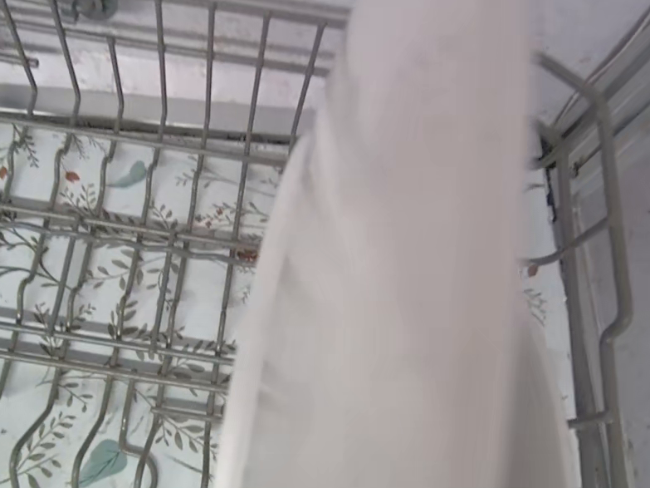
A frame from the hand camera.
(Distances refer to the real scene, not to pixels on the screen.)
Measure point <23, 224> to point <2, 430>, straight line.
Around 11.4 cm

Is point <587, 45> or point <23, 224> the nearer one?
Point <23, 224>

Distance between point <25, 135> and point <587, 45> please
Around 36.7 cm

From the camera's point of view, is point <25, 135> or point <2, 430> farther away?
Point <25, 135>

What distance separates point <194, 226> from the camera?
Around 34.1 cm

